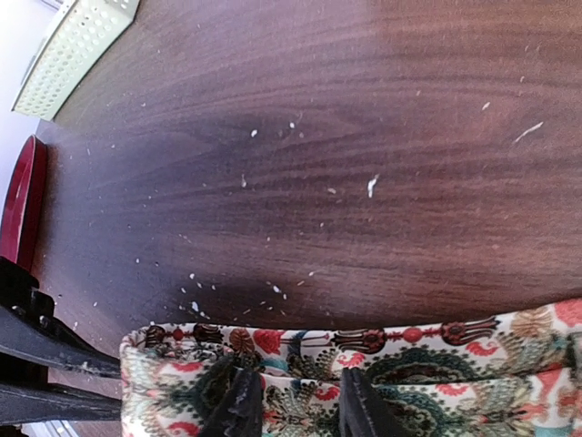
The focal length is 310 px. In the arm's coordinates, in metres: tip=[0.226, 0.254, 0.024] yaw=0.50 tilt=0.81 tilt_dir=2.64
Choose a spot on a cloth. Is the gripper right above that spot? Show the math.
Cloth: at (500, 375)
Where the gripper would land: (317, 374)
Error right in the image ≈ 0.064 m
Error up in the image ≈ -0.001 m
Image right, in the arm's axes = (cos(yaw), sin(yaw)) = (cos(0.50), sin(0.50)) = (0.878, 0.479)
Image up, in the arm's axes = (-sin(yaw), cos(yaw)) = (-0.479, 0.878)
Move = error right × image right + error up × image up = 0.064 × (0.878, 0.479) + (-0.001) × (-0.479, 0.878) = (0.057, 0.030) m
Target = tip + move = (0.226, 0.254) + (0.057, 0.030) = (0.283, 0.284) m
Distance to move = √(0.057² + 0.030²) = 0.064 m
Lined up (within 0.02 m)? 0.064 ≥ 0.02, so no
